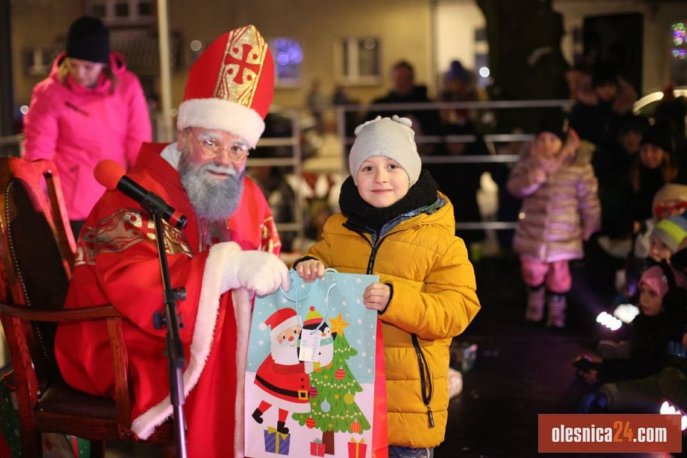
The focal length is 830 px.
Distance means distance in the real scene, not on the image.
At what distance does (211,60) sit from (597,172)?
13.9ft

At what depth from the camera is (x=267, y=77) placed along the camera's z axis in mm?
3049

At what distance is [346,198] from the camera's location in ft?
8.55

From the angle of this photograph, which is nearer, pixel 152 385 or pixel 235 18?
pixel 152 385

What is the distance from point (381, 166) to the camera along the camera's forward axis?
8.33ft

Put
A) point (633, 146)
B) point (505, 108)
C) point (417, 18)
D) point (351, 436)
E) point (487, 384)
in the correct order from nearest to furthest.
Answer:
point (351, 436) → point (487, 384) → point (633, 146) → point (505, 108) → point (417, 18)

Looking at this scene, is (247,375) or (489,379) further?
(489,379)

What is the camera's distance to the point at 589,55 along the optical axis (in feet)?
24.9

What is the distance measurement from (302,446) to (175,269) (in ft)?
2.17

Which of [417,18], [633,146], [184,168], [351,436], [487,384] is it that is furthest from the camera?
[417,18]

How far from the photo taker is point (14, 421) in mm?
2936

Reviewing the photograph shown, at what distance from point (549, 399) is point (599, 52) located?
4468 mm

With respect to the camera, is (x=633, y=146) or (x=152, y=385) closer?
(x=152, y=385)

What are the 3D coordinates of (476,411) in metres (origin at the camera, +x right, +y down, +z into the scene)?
(0.63, 0.87, 3.93)

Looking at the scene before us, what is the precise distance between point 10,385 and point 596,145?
15.8 ft

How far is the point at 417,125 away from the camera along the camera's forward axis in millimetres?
7402

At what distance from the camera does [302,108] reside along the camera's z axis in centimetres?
686

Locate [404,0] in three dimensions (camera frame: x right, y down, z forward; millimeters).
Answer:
(1628, -6088, 22000)

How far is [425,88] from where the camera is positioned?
7.50m

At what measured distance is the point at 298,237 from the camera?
7.83 m

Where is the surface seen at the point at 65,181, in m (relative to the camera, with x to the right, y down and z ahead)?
(-1.48, -0.25, 4.40)

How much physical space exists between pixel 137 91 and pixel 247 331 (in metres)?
2.53

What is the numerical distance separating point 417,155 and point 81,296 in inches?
45.7
